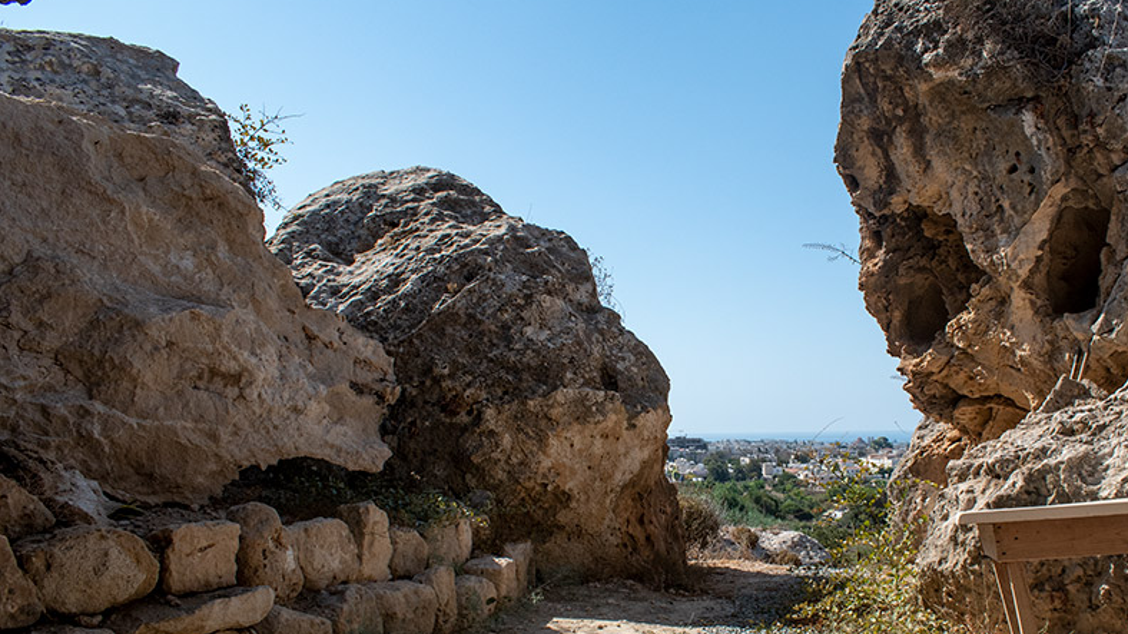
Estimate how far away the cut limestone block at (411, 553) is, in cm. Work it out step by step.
Endpoints: (407, 527), (407, 578)
Physical span ≈ 35.4 cm
Span in pixels = 578 − 527 = 51 px
Focal length ≈ 910 px
Depth = focal length × physical span / span in pixels = 910 × 35.4 / 51 = 631.6 cm
